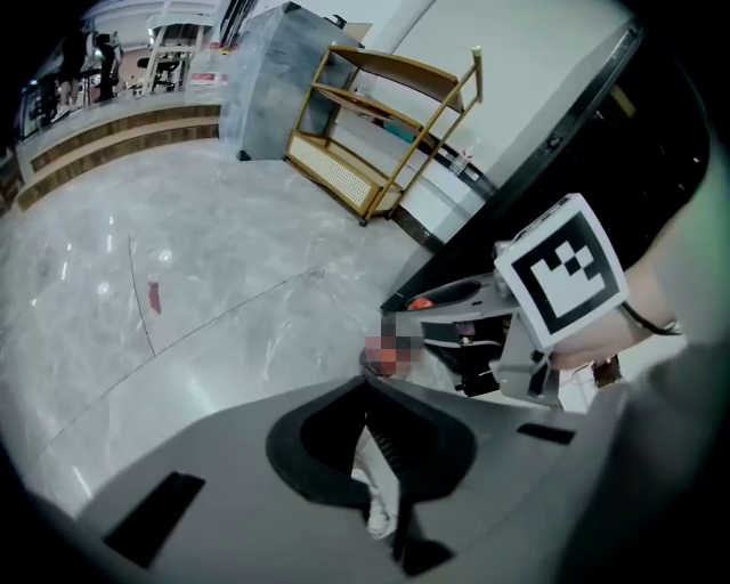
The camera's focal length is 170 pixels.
i need the depth for the spot at (319, 256)
Report lengths in centimeters. Leave out the unit.

53.9

depth from camera for the spot at (389, 230)
Report lengths in centimeters. Leave out the unit.

87.3

What depth would a depth sensor at the camera report for the spot at (225, 292)? Report lengths in centimeters. Leave out the unit.

33.6

